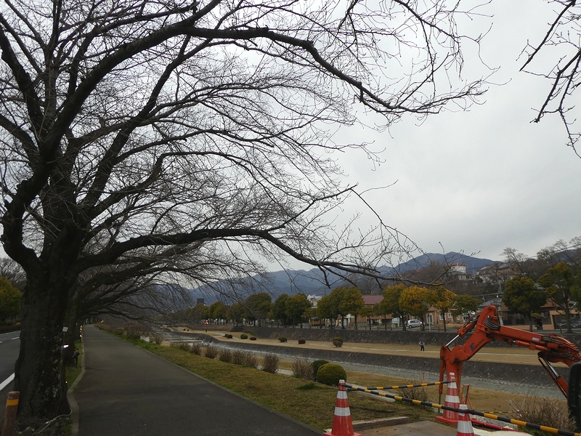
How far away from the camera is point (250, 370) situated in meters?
17.0

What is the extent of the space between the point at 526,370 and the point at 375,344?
2492cm

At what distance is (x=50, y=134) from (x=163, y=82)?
3.20m

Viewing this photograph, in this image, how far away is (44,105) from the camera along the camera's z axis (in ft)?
22.1

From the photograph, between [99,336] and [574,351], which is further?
[99,336]

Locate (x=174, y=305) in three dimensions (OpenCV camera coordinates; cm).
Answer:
(-432, 326, 1593)

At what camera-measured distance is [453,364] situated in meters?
11.0

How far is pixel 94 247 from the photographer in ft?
43.9

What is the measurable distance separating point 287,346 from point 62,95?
39.0 m

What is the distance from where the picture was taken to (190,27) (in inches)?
215

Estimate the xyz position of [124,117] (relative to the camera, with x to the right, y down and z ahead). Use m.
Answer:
(-2.56, -1.55, 6.58)

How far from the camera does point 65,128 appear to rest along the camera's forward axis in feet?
18.7

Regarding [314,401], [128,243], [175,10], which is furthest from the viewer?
[314,401]

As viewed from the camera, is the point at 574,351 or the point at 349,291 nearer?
the point at 574,351

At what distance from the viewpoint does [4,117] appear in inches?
247

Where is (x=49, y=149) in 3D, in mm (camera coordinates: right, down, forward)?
(-3243, -924, 5758)

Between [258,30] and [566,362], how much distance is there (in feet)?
31.4

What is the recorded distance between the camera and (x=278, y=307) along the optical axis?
7256cm

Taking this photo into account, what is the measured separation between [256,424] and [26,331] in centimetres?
446

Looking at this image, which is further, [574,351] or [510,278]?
[510,278]

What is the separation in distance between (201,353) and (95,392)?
1436 centimetres

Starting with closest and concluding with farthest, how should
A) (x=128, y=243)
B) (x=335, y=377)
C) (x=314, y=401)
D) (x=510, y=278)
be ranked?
(x=128, y=243), (x=314, y=401), (x=335, y=377), (x=510, y=278)

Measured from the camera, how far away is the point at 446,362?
1112 cm
